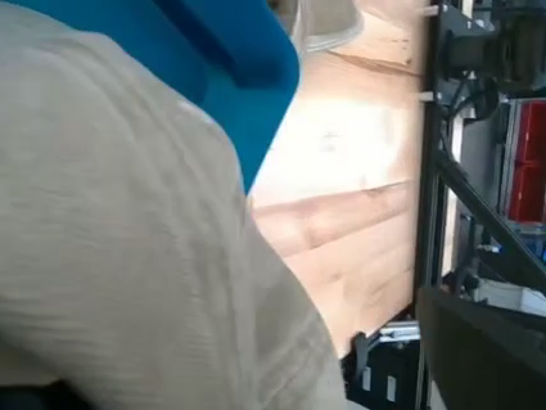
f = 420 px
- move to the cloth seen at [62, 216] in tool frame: left by 1.9 inches, up by 1.3 inches, back by 1.2 inches
